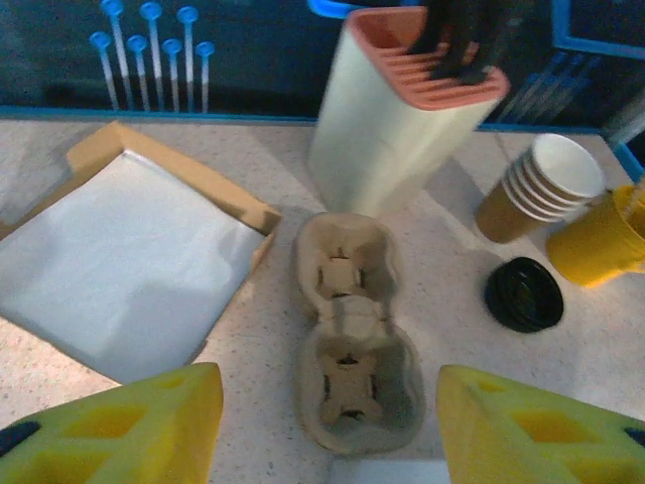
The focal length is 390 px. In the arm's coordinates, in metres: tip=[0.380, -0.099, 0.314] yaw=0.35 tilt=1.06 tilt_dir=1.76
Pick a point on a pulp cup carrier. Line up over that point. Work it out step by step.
Pulp cup carrier: at (352, 339)
Going straight down, the gripper lands at: (233, 458)
Gap right in the picture ≈ 0.084 m
Gap up in the picture ≈ 0.091 m
Picture right, in the arm's axes = (cos(yaw), sin(yaw)) = (cos(0.35), sin(0.35)) = (0.939, 0.343)
Picture up, in the arm's axes = (-sin(yaw), cos(yaw)) = (-0.343, 0.939)
Move = gap right × picture right + gap up × picture up = 0.084 × (0.939, 0.343) + 0.091 × (-0.343, 0.939) = (0.048, 0.114) m
Goal = tip + move = (0.380, -0.099) + (0.048, 0.114) = (0.428, 0.015) m
Distance to move = √(0.048² + 0.114²) = 0.124 m
Lined up to begin with (within 0.02 m)? 0.124 ≥ 0.02, so no
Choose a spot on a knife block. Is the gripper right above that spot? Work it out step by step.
Knife block: at (398, 121)
Going straight down, the gripper lands at: (233, 458)
Gap right in the picture ≈ 0.094 m
Gap up in the picture ≈ 0.250 m
Picture right, in the arm's axes = (cos(yaw), sin(yaw)) = (cos(0.35), sin(0.35)) = (0.939, 0.343)
Picture up, in the arm's axes = (-sin(yaw), cos(yaw)) = (-0.343, 0.939)
Move = gap right × picture right + gap up × picture up = 0.094 × (0.939, 0.343) + 0.250 × (-0.343, 0.939) = (0.003, 0.267) m
Goal = tip + move = (0.380, -0.099) + (0.003, 0.267) = (0.383, 0.168) m
Distance to move = √(0.003² + 0.267²) = 0.267 m
Lined up (within 0.02 m)? 0.267 ≥ 0.02, so no
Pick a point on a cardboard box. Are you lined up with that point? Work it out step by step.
Cardboard box: at (130, 252)
Going straight down, the gripper lands at: (233, 458)
Gap right in the picture ≈ -0.128 m
Gap up in the picture ≈ 0.179 m
Picture right, in the arm's axes = (cos(yaw), sin(yaw)) = (cos(0.35), sin(0.35)) = (0.939, 0.343)
Picture up, in the arm's axes = (-sin(yaw), cos(yaw)) = (-0.343, 0.939)
Move = gap right × picture right + gap up × picture up = -0.128 × (0.939, 0.343) + 0.179 × (-0.343, 0.939) = (-0.182, 0.124) m
Goal = tip + move = (0.380, -0.099) + (-0.182, 0.124) = (0.198, 0.025) m
Distance to move = √((-0.182)² + 0.124²) = 0.220 m
Lined up (within 0.02 m)? 0.220 ≥ 0.02, so no
